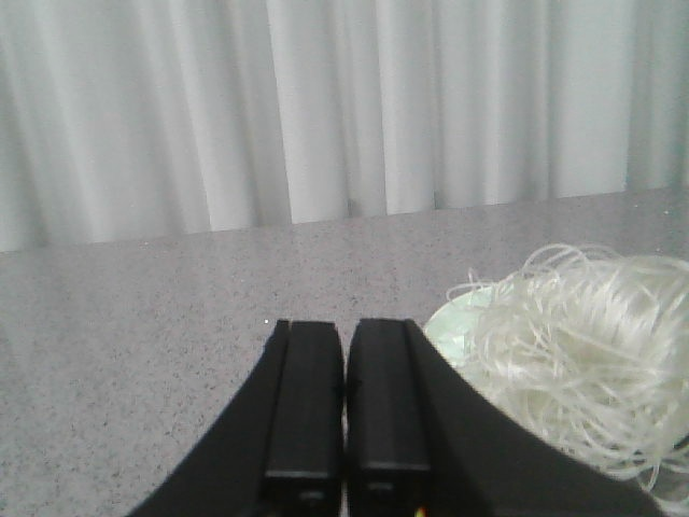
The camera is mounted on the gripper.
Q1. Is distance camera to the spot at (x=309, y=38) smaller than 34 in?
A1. Yes

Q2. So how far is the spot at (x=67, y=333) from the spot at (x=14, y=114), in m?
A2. My estimate is 0.368 m.

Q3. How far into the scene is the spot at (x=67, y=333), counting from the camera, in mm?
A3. 493 mm from the camera.

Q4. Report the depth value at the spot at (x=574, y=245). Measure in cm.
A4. That's 55.4 cm.

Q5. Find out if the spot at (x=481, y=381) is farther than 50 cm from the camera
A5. No

